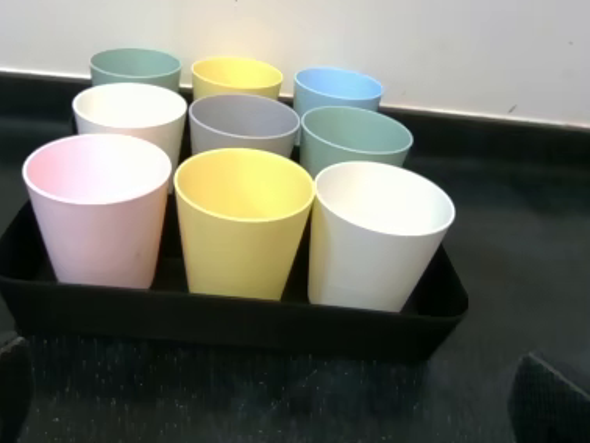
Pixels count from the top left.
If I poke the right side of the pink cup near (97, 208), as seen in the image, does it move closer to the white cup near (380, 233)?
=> no
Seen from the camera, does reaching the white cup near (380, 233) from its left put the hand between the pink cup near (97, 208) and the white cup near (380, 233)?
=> yes
